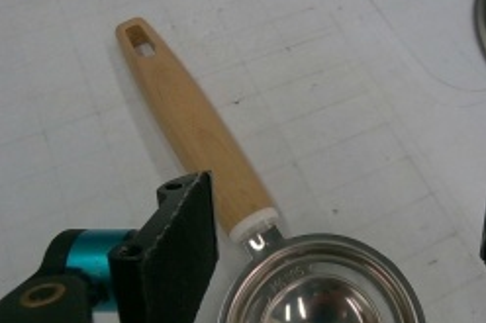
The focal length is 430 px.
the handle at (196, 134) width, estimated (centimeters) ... 2
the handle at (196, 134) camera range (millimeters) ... 168
